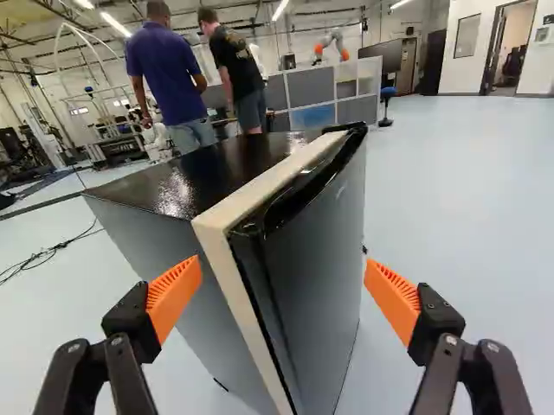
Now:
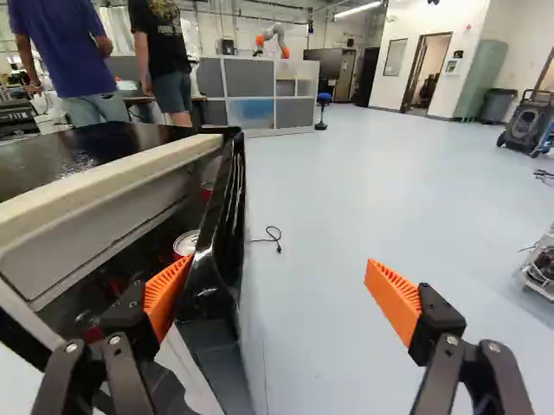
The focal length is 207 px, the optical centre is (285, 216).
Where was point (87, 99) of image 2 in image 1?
[189, 125]
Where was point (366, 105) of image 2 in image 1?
[436, 93]
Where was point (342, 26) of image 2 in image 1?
[399, 16]
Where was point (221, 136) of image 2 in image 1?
[347, 132]
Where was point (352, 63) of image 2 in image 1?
[414, 51]
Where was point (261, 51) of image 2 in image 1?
[320, 59]
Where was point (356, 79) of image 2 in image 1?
[419, 67]
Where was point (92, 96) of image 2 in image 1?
[192, 122]
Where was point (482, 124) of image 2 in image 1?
out of view
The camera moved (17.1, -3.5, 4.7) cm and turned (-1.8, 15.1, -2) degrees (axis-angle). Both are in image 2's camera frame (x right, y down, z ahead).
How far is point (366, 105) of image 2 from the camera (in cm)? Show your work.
Same point in image 1: (436, 93)
Lens distortion: small
Without the rotation = (436, 93) rotated by (1.8, -15.1, 2) degrees = (370, 106)
Disparity in x = 370 − 366 = 4 px, too small to triangulate
Depth by eye ≈ 753.8 cm
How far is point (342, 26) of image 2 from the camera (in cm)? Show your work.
Same point in image 1: (399, 16)
Lens distortion: too large to triangulate
Depth by eye ≈ 694.5 cm
